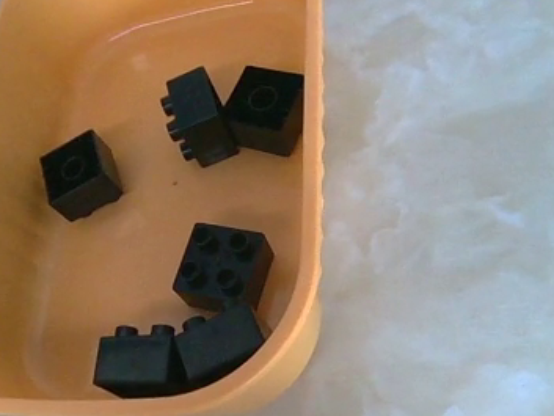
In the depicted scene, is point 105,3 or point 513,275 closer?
point 513,275

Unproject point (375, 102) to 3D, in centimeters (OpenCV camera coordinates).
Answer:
(4.4, -4.7, 29.7)

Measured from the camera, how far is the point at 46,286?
28.7cm

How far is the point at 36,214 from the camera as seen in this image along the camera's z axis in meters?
0.30

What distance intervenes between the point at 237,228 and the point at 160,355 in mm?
76

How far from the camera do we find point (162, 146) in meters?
0.31

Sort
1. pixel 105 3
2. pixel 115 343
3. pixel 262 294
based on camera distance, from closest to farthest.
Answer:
pixel 115 343, pixel 262 294, pixel 105 3

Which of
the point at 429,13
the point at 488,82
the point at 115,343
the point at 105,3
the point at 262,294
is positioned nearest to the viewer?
the point at 115,343

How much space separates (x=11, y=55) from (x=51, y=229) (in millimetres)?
89

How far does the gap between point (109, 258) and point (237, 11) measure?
0.15 metres

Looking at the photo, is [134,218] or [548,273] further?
[134,218]

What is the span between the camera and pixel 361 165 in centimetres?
28.2

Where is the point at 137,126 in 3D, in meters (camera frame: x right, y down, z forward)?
(-0.073, -0.042, 0.322)

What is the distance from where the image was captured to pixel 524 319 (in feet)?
0.76

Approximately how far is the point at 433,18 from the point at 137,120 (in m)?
0.15

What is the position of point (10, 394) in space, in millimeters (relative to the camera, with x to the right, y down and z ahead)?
(-110, 77, 238)

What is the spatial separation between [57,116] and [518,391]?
25.7cm

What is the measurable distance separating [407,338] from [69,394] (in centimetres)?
14.4

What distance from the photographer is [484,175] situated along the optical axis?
0.870 feet

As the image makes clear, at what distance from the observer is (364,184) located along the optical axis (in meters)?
0.28

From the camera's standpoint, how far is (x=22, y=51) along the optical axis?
0.31 m

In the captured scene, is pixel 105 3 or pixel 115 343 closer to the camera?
pixel 115 343

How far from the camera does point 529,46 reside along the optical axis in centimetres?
29.0
